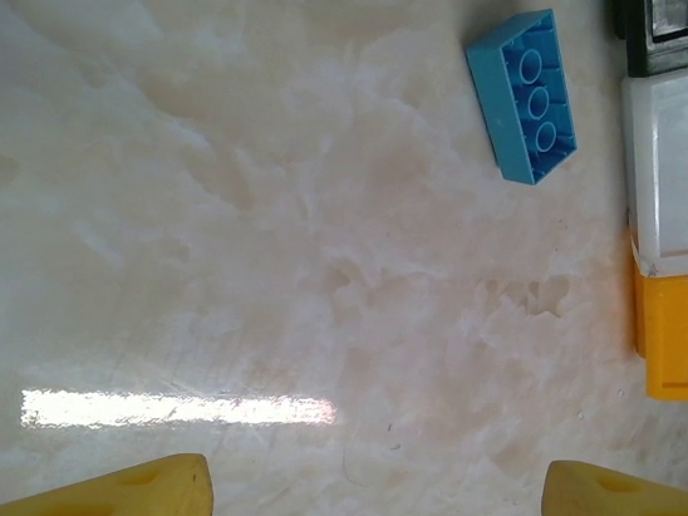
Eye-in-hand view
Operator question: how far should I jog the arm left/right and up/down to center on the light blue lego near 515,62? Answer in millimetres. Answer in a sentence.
Before approaching the light blue lego near 515,62, the arm must first move 55 mm to the right and 72 mm up.

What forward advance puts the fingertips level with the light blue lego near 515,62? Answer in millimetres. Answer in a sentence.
The remaining forward travel before the fingers are even with the light blue lego near 515,62 is 151 mm.

